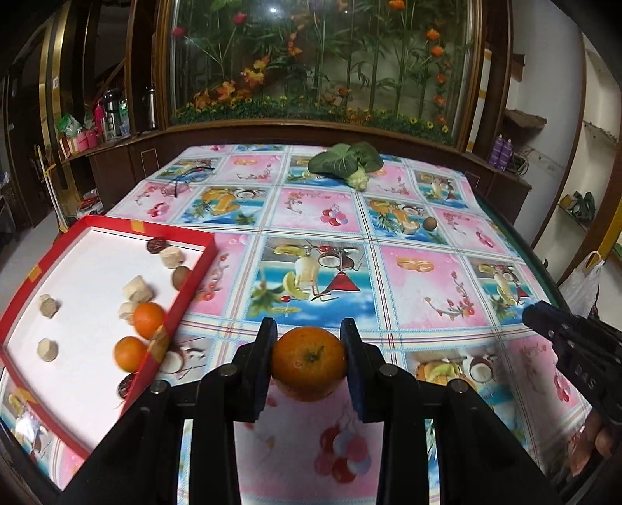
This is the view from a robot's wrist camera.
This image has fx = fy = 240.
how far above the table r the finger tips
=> The drop is 6.9 centimeters.
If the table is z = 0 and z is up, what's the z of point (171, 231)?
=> Its height is 2.5 centimeters.
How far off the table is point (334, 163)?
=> Its height is 3.6 centimeters.
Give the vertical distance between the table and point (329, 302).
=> It's 0.0 centimeters up.
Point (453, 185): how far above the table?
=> It's 1.7 centimeters up.
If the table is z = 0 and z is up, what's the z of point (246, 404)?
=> It's 10.7 centimeters up.
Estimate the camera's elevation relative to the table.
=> The camera is at 18.2 centimeters.
